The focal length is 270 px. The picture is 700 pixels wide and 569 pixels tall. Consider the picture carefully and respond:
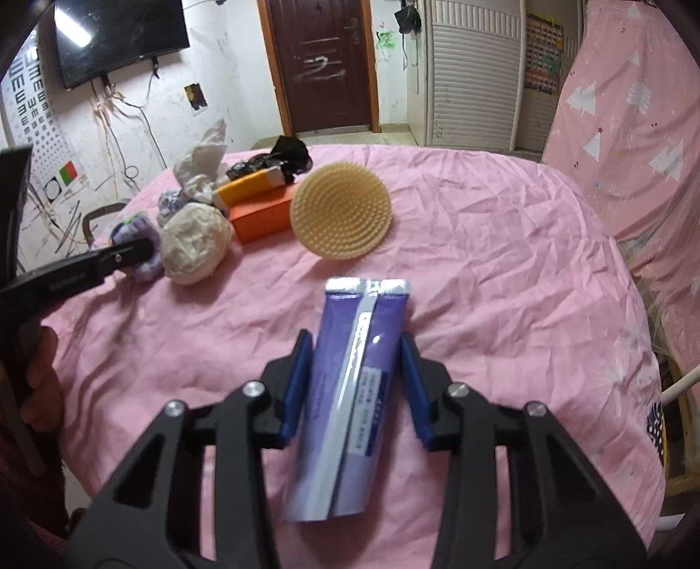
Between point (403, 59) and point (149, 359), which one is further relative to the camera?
point (403, 59)

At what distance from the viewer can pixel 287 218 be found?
186 mm

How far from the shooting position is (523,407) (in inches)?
2.47

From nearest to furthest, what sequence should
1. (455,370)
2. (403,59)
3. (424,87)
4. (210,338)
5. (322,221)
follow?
(455,370), (210,338), (322,221), (424,87), (403,59)

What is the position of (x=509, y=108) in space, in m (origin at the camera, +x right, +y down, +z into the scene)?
(1.147, -1.233, 1.461)

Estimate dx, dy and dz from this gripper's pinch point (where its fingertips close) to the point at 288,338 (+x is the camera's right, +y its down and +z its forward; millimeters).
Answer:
(-34, -5, 2)

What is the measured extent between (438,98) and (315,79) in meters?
1.115

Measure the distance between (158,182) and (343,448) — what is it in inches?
16.19

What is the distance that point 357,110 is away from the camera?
2.122 meters

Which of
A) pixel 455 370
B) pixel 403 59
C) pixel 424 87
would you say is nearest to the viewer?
pixel 455 370

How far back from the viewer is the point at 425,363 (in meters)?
0.092

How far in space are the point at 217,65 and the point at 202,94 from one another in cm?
38.6

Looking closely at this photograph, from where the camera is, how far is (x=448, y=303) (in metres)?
0.133

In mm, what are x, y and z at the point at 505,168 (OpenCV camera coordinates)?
(148, -106, 220)

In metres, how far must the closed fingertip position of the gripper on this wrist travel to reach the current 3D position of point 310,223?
0.075

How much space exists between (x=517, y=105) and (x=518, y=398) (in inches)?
85.98

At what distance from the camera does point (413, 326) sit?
0.126 metres

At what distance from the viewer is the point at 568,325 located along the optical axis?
0.109 metres

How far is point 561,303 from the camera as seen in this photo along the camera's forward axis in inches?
4.79

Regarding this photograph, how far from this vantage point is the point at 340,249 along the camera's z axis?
15.7 centimetres

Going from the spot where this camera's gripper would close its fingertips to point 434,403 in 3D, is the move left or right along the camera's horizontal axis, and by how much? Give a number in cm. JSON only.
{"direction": "right", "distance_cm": 2.3}

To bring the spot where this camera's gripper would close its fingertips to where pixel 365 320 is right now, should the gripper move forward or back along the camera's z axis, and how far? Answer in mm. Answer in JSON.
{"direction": "back", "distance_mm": 18}

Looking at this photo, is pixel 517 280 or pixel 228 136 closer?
pixel 517 280

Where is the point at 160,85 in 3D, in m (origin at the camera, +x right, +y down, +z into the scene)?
(-1.023, -1.000, 0.860)

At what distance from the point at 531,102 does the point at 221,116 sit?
236.4 centimetres

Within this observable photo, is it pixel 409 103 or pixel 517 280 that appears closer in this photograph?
pixel 517 280

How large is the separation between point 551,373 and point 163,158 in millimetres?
1564
